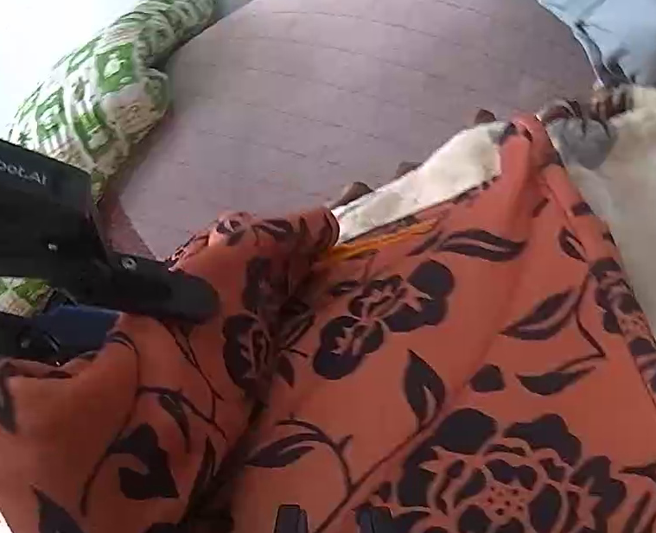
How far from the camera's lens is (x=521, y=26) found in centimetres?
40.4

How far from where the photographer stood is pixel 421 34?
0.426m

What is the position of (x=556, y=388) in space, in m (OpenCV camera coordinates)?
(0.071, 0.035, 0.150)

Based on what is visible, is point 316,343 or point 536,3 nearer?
point 316,343

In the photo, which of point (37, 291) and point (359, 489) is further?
point (37, 291)

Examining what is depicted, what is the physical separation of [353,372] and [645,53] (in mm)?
283

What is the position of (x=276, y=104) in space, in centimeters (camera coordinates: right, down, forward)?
(-4.5, -14.7, 46.3)

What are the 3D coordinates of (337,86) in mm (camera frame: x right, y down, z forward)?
(8, -159, 449)

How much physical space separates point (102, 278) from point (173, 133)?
367 millimetres

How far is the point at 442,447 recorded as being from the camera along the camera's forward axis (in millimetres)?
153

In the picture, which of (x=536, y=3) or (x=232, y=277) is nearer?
(x=232, y=277)

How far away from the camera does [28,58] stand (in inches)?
27.95

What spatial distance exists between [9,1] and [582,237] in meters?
0.870

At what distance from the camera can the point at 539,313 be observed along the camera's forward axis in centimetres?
17.6

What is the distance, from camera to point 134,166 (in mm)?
495

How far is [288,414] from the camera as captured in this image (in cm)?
18.1

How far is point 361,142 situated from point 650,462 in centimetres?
37.3

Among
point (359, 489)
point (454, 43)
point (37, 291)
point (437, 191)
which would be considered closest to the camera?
point (359, 489)

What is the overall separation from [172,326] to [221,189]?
331 millimetres

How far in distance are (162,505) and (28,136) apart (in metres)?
0.425

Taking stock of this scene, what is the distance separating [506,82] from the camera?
1.379ft

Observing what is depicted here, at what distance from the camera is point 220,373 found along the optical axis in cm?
17.6

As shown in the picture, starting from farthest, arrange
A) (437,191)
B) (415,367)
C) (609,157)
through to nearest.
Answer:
1. (437,191)
2. (609,157)
3. (415,367)
